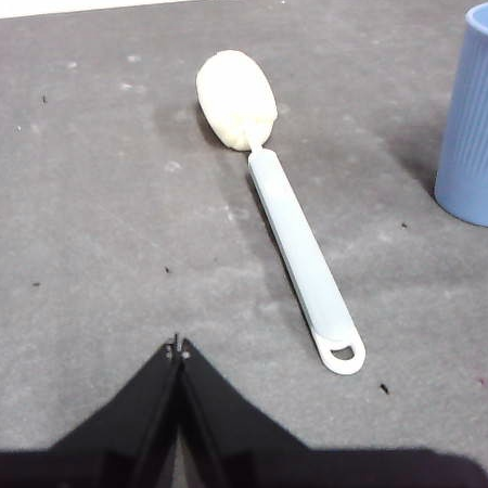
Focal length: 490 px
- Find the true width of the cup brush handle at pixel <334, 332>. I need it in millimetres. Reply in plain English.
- The cup brush handle at pixel <334, 332> has a width of 19 millimetres.
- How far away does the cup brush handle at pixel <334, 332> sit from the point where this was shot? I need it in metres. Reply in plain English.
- Relative to the camera, the cup brush handle at pixel <334, 332> sits at a depth of 0.23 metres.
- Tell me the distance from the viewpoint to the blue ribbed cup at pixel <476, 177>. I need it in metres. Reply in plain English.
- The camera is separated from the blue ribbed cup at pixel <476, 177> by 0.28 metres.
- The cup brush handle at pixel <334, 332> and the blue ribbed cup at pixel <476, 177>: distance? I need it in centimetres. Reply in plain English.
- Going straight from the cup brush handle at pixel <334, 332> to the blue ribbed cup at pixel <476, 177> covers 13 centimetres.
